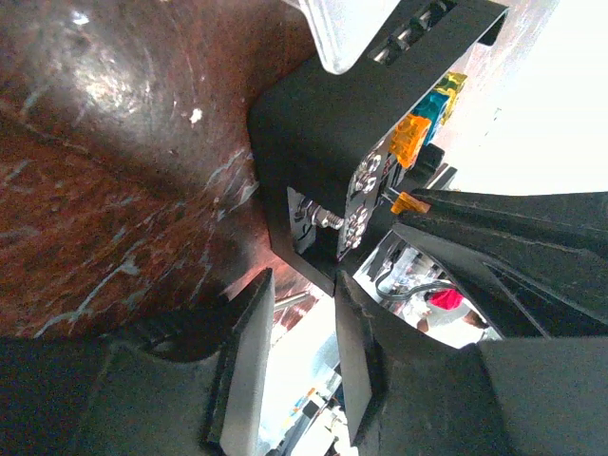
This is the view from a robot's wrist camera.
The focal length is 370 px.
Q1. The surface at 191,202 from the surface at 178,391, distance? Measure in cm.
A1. Roughly 5.6 cm

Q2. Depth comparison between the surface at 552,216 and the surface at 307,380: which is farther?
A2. The surface at 307,380

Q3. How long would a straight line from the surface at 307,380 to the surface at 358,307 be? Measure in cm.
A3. Roughly 44.7 cm

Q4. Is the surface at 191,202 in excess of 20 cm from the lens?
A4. No

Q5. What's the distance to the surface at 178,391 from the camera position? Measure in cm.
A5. Roughly 4.9 cm

